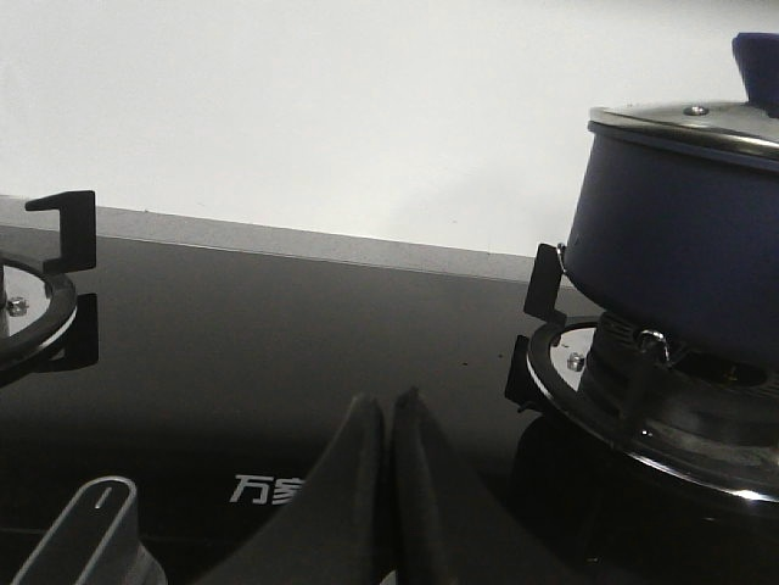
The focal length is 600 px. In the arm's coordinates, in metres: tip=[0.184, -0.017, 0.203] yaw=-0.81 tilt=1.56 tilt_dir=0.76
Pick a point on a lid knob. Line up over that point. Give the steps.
Lid knob: pixel (756, 49)
Going straight down, the gripper lands: below the image
Offset right in the image ≈ 0.160 m
Offset up in the image ≈ 0.193 m
Image right, in the arm's axes = (cos(yaw), sin(yaw)) = (cos(-0.81), sin(-0.81)) = (0.689, -0.724)
Image up, in the arm's axes = (-sin(yaw), cos(yaw)) = (0.724, 0.689)
Move = offset right × image right + offset up × image up = 0.160 × (0.689, -0.724) + 0.193 × (0.724, 0.689) = (0.250, 0.017) m
New position = tip + move = (0.184, -0.017) + (0.250, 0.017) = (0.434, 0.000) m
Length of the move = √(0.250² + 0.017²) = 0.251 m
Lined up to begin with (within 0.02 m)? 0.251 ≥ 0.02, so no
